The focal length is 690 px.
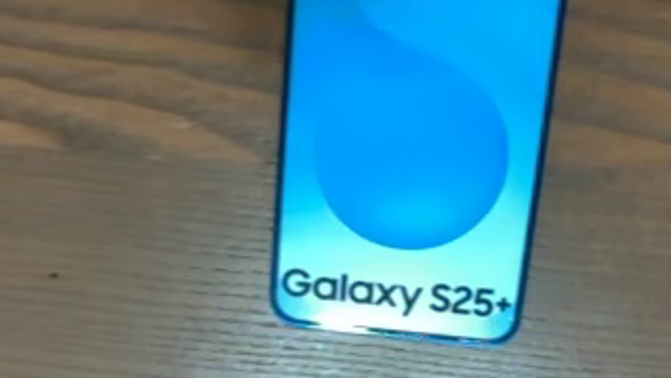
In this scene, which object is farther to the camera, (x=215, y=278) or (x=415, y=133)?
(x=215, y=278)

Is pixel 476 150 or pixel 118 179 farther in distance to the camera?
pixel 118 179

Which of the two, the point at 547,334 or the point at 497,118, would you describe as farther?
the point at 547,334

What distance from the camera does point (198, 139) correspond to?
0.208m

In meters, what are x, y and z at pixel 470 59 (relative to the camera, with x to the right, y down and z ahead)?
(0.037, -0.035, 0.186)

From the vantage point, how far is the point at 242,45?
20.1 cm

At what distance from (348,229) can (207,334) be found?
5.9 centimetres

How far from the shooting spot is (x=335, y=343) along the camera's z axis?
21.5 cm

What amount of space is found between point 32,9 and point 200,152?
0.063m

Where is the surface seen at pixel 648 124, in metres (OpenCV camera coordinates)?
(0.091, -0.019, 0.193)

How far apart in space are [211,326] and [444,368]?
7.5 cm

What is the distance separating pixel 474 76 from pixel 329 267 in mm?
69

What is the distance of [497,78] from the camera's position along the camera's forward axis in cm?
18.6

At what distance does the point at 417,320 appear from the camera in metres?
0.202

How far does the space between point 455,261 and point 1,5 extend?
151mm

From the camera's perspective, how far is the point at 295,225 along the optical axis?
0.660 feet

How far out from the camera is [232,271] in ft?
0.704

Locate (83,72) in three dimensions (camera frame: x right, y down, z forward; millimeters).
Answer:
(-73, -34, 208)

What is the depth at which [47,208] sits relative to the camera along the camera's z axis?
8.53 inches

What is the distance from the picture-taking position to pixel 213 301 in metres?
0.217

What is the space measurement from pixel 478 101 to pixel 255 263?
84 millimetres
